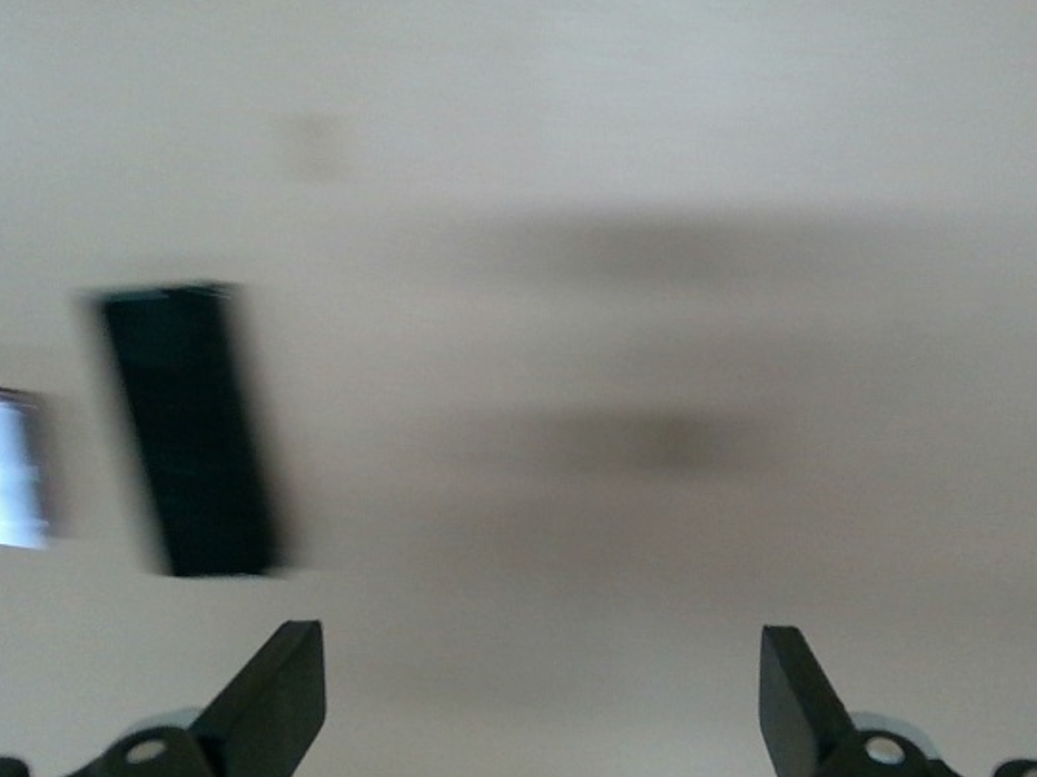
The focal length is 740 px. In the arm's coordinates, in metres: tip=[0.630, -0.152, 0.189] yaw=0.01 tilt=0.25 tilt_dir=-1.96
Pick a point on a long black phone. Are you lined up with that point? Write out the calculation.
Long black phone: at (191, 430)
Where the gripper would land: (608, 362)
Gap right in the image ≈ -0.213 m
Gap up in the image ≈ -0.036 m
Image right, in the arm's axes = (cos(yaw), sin(yaw)) = (cos(0.01), sin(0.01)) = (1.000, 0.010)
Image up, in the arm's axes = (-sin(yaw), cos(yaw)) = (-0.010, 1.000)
Move = gap right * image right + gap up * image up = -0.213 * (1.000, 0.010) + (-0.036) * (-0.010, 1.000) = (-0.213, -0.038) m
New position = tip + move = (0.630, -0.152) + (-0.213, -0.038) = (0.417, -0.190) m
Distance to move = sqrt((-0.213)^2 + (-0.038)^2) = 0.216 m
Lined up (within 0.02 m)? 0.216 >= 0.02, so no
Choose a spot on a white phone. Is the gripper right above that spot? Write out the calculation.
White phone: at (10, 468)
Where the gripper would land: (608, 362)
Gap right in the image ≈ -0.318 m
Gap up in the image ≈ -0.058 m
Image right, in the arm's axes = (cos(yaw), sin(yaw)) = (cos(0.01), sin(0.01)) = (1.000, 0.010)
Image up, in the arm's axes = (-sin(yaw), cos(yaw)) = (-0.010, 1.000)
Move = gap right * image right + gap up * image up = -0.318 * (1.000, 0.010) + (-0.058) * (-0.010, 1.000) = (-0.317, -0.061) m
New position = tip + move = (0.630, -0.152) + (-0.317, -0.061) = (0.313, -0.213) m
Distance to move = sqrt((-0.317)^2 + (-0.061)^2) = 0.323 m
Lined up (within 0.02 m)? 0.323 >= 0.02, so no
